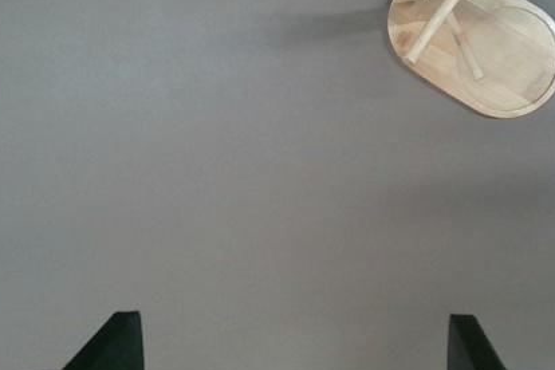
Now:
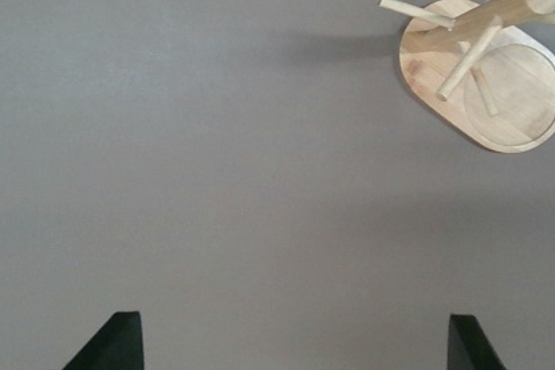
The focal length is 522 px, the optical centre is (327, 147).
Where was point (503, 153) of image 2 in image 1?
[502, 119]
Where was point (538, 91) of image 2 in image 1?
[533, 53]
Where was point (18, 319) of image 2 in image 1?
[41, 312]
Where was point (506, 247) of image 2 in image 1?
[512, 213]
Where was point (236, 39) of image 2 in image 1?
[225, 26]
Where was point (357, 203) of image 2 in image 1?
[357, 179]
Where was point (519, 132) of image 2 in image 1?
[516, 95]
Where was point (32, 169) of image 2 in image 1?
[42, 168]
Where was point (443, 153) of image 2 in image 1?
[440, 123]
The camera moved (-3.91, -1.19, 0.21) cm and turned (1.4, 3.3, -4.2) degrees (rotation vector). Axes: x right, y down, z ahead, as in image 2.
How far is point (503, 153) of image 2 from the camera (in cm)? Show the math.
In image 1: (502, 119)
Lens distortion: small
Without the rotation = (502, 119) rotated by (-1.4, -3.3, 4.2) degrees = (470, 144)
Disparity in x = 470 − 503 = -33 px
Pixels from centre = 470 − 327 = 143 px
Depth = (focal length × move right − pixels from centre × move ahead) ÷ disparity = (522 × (-3.91) − 143 × 0.21) ÷ (-33) = (-2041.02 − 30.03) ÷ (-33) = -2071.05 ÷ (-33) = 62.8 cm
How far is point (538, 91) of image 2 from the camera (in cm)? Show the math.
In image 1: (533, 53)
Lens distortion: small
Without the rotation = (533, 53) rotated by (-1.4, -3.3, 4.2) degrees = (504, 82)
Disparity in x = 504 − 538 = -34 px
Pixels from centre = 504 − 327 = 177 px
Depth = (focal length × move right − pixels from centre × move ahead) ÷ disparity = (522 × (-3.91) − 177 × 0.21) ÷ (-34) = (-2041.02 − 37.17) ÷ (-34) = -2078.19 ÷ (-34) = 61.1 cm
